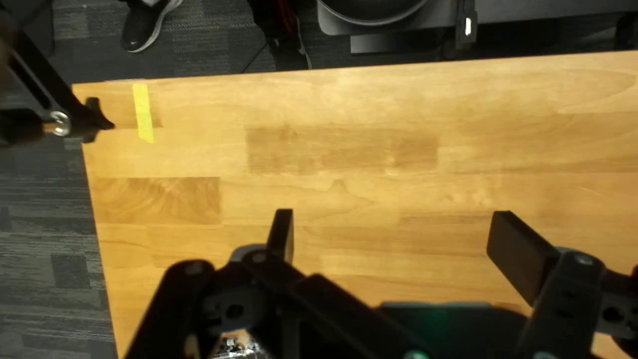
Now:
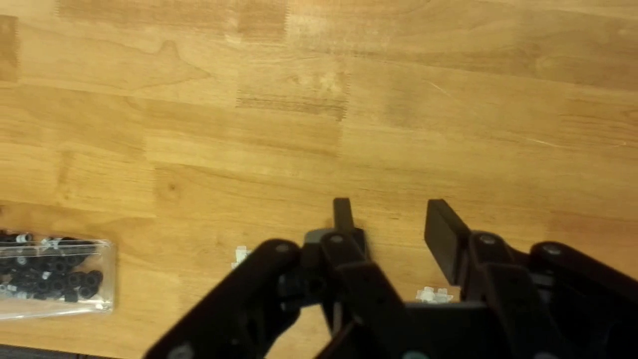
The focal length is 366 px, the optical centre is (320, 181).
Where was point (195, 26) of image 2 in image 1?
[358, 166]
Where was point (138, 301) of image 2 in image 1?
out of view
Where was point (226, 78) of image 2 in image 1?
[388, 203]
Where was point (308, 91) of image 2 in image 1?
[462, 206]
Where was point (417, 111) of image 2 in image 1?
[569, 213]
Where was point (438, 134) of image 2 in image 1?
[592, 230]
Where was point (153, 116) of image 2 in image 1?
[328, 239]
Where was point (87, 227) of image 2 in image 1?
hidden
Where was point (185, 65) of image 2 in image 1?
[352, 197]
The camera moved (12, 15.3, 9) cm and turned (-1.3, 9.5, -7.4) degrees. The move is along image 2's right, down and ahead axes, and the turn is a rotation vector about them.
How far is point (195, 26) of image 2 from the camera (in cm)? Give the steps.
In image 1: (358, 166)
Lens distortion: small
Corrected for the turn = (358, 166) rotated by (1.3, -9.5, 7.4) degrees = (299, 159)
Shift in y = 159 − 26 = 133 px
Pixels from centre = 159 − 181 = -22 px
Depth = (focal length × move down − pixels from centre × move ahead) ÷ shift = (366 × 15.3 − (-22) × 9) ÷ 133 = (5599.8 − (-198)) ÷ 133 = 5797.8 ÷ 133 = 43.6 cm
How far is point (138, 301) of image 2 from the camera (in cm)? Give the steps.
In image 1: out of view, so can't triangulate
Estimated depth ≈ 51.6 cm
